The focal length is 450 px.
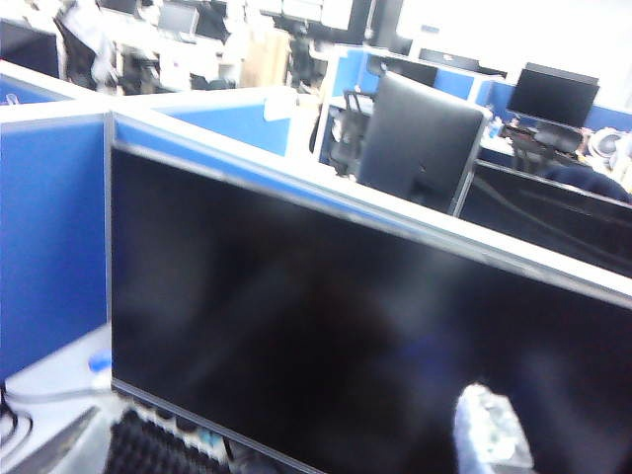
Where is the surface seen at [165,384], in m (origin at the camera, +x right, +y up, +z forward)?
(-0.219, -0.209, 0.631)

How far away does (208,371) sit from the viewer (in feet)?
1.955

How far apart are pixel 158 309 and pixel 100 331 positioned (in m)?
0.409

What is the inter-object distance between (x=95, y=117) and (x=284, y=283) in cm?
44.5

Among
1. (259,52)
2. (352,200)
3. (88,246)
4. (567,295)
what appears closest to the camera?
(567,295)

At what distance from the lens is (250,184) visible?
49.0 cm

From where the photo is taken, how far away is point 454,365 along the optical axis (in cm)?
47.5

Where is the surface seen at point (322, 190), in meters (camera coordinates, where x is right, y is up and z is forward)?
(0.001, 0.060, 0.593)

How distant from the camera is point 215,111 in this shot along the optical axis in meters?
0.926

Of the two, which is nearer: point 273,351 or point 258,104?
point 273,351

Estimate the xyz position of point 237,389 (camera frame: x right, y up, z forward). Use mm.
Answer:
(-110, -202, 590)

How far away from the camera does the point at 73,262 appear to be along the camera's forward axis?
0.786 metres

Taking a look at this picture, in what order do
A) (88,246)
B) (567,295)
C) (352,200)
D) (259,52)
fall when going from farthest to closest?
(259,52)
(88,246)
(352,200)
(567,295)

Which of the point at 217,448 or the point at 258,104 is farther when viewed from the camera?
the point at 258,104

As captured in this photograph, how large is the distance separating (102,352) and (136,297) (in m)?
0.356

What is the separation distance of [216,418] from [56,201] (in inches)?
16.44

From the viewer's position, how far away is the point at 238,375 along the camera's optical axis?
581 millimetres

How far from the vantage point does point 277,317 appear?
0.530 m

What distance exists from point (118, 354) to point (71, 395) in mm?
211

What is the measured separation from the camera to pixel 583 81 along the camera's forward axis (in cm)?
274.4

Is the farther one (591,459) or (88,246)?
(88,246)

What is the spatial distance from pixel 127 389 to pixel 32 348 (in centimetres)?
24.7

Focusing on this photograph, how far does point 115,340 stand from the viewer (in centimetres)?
63.6
